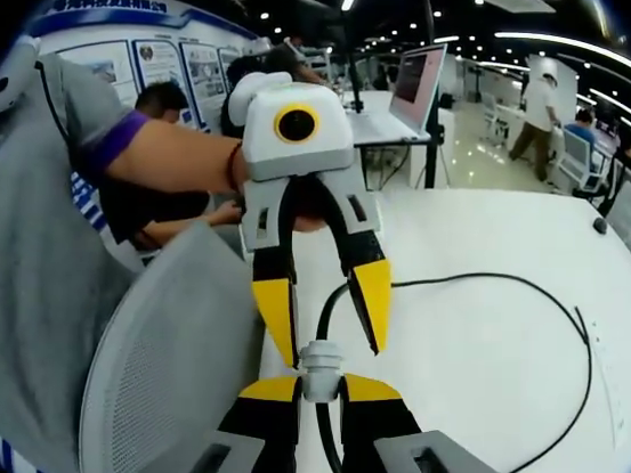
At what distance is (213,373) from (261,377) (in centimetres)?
6.3

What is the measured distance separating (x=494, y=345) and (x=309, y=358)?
0.995 feet

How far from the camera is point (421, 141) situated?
498 millimetres

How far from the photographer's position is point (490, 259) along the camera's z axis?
0.37 metres

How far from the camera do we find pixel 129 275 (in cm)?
27.4

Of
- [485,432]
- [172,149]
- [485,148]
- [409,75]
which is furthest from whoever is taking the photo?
[485,148]

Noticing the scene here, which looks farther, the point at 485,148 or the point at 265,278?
the point at 485,148

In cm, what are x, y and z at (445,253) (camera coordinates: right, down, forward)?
(23.8, 2.7, 39.8)

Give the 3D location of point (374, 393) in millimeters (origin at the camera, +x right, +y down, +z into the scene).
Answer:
(24, 61, 79)

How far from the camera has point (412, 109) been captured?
538mm

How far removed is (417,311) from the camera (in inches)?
12.44

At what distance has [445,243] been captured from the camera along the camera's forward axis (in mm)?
418

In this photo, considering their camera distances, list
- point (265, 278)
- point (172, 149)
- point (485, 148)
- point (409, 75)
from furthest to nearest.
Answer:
point (485, 148), point (409, 75), point (172, 149), point (265, 278)

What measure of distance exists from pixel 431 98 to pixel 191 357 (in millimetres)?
641

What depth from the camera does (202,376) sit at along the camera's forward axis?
229 millimetres

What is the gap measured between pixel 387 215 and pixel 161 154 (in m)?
0.44

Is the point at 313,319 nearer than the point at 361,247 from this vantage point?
No

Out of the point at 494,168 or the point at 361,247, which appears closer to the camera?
the point at 361,247

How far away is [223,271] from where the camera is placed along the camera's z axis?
323 millimetres

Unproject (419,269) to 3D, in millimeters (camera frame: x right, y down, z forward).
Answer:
(174, 53, 378)

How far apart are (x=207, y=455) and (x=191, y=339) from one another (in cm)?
24.4

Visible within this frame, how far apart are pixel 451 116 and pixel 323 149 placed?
2.03 metres

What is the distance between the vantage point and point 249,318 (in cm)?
33.3
